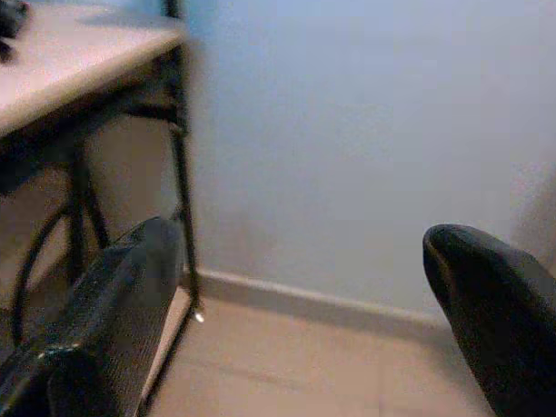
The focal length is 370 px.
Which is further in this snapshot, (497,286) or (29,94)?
(29,94)

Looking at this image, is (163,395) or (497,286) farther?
(163,395)

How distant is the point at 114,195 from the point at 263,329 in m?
0.490

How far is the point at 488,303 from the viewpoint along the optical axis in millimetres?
74

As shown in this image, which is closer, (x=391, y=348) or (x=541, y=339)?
(x=541, y=339)

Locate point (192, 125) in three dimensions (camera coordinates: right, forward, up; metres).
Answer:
(-0.162, 0.686, 0.156)

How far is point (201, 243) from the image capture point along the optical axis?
885 millimetres

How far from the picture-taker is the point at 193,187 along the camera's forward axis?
2.552ft

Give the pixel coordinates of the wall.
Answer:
(367, 123)

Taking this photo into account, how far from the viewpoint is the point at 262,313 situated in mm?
961

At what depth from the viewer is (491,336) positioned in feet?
0.241

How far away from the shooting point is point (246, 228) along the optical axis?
0.822m

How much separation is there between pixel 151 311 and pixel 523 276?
7.3 cm

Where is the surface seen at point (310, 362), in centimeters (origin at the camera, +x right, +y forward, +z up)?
(7.6, 86.7, -36.2)

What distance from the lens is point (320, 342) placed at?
0.905 metres

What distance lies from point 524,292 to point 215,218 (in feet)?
2.563

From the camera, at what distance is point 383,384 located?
0.834 metres
